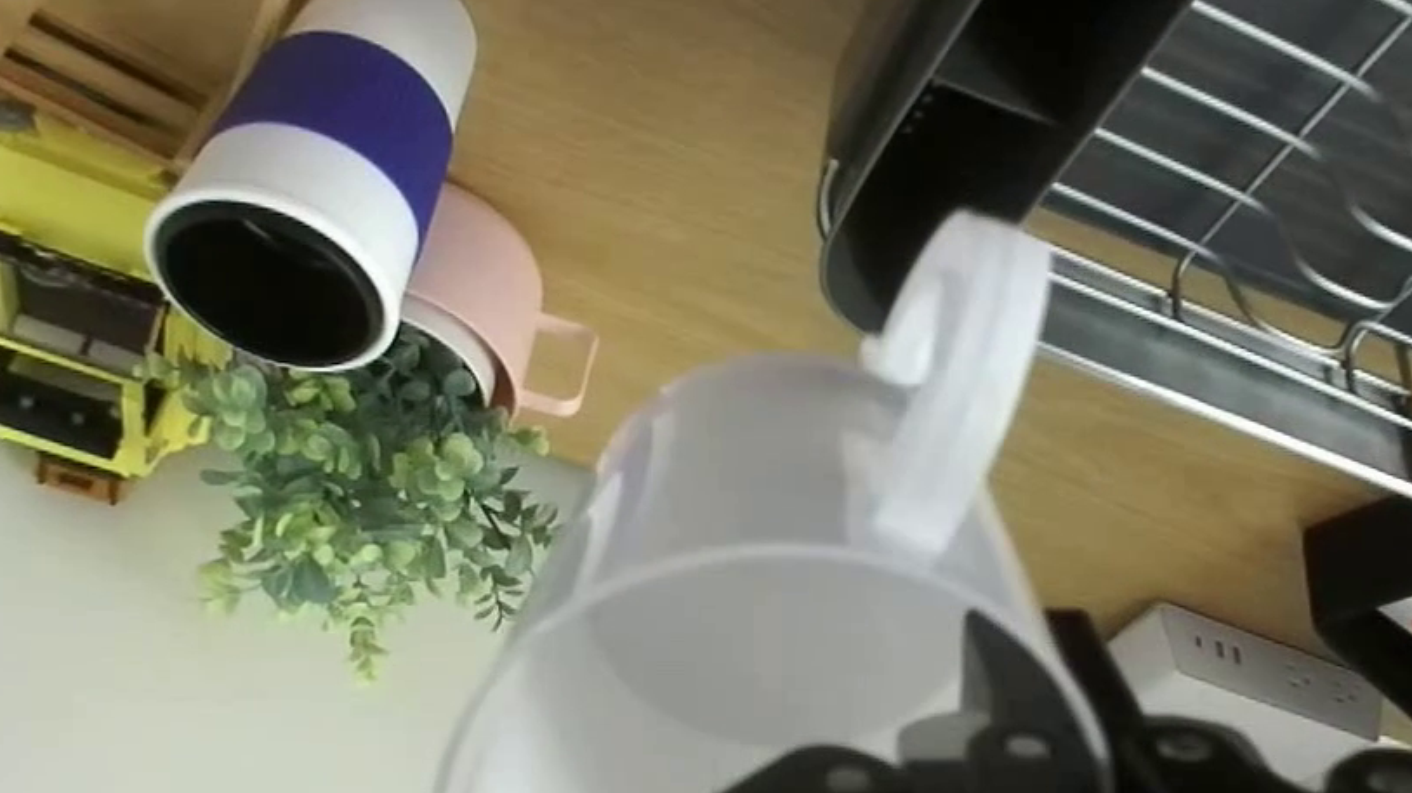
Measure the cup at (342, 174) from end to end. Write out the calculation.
True size ≈ 17.1 cm
Endpoints: (226, 343), (461, 5)
Apparent size = √((461 − 226)² + (343 − 5)²) = 412 px
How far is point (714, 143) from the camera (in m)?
0.583
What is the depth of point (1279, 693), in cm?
84.3
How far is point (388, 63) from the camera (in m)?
0.498
